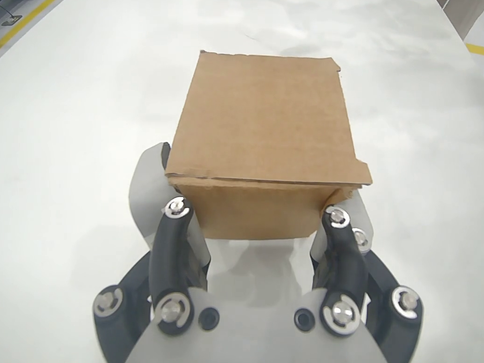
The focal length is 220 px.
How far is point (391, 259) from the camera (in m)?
0.150
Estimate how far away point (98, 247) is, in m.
0.143
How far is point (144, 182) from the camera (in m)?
0.091
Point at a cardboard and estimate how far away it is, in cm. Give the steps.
Position in the image: (263, 152)
Opposite edges: (172, 143), (354, 152)
Span in pixels = √((354 − 172)² + (152 − 143)²) = 182 px
Physical span ≈ 7.6 cm
Depth = focal length × physical span ÷ span in pixels = 220 × 7.6 ÷ 182 = 9.2 cm
